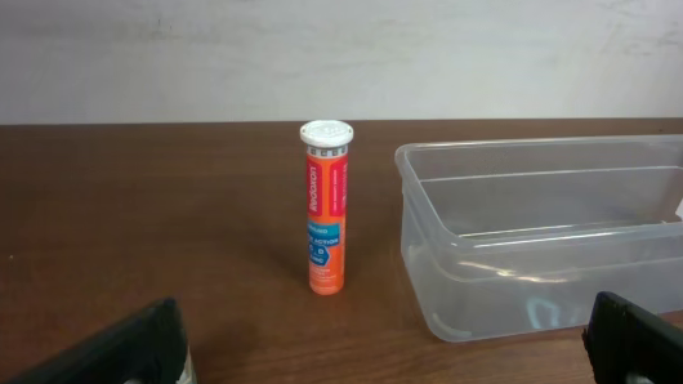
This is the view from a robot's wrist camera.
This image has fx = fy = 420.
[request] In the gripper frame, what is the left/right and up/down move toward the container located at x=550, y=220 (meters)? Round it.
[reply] Right: 0.16 m, down: 0.16 m
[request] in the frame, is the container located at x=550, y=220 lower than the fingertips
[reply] No
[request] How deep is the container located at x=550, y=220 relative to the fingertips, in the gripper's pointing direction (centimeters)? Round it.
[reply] 28 cm
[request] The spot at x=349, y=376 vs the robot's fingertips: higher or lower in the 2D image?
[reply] Lower
